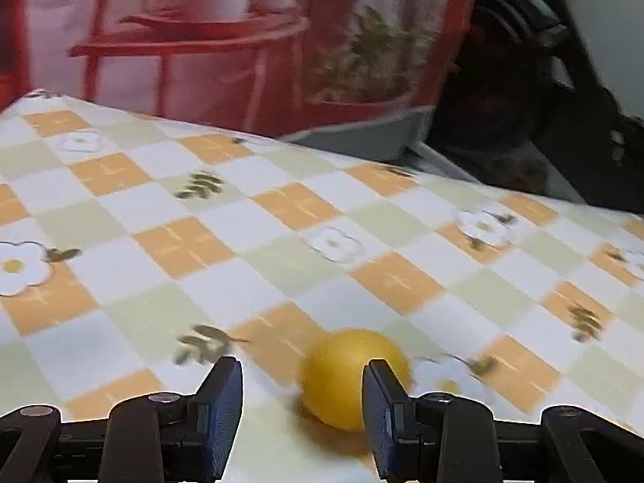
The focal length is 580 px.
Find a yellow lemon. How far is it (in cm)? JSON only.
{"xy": [334, 367], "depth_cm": 28.3}
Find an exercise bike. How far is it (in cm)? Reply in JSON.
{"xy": [506, 96], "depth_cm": 139.4}
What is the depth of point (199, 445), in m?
0.100
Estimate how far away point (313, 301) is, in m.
0.387
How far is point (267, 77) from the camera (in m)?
1.035
